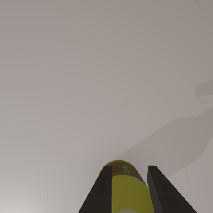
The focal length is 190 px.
Of pixel 138,153 and the bottle at 128,189, which has the smaller depth?
a) the bottle at 128,189 b) pixel 138,153
a) the bottle at 128,189
Of pixel 137,193 and pixel 164,83, which has the smaller depth?
a) pixel 137,193 b) pixel 164,83
a) pixel 137,193
Does pixel 170,10 fall at a range of less than 20 cm from the camera?
a) Yes b) No
b) No
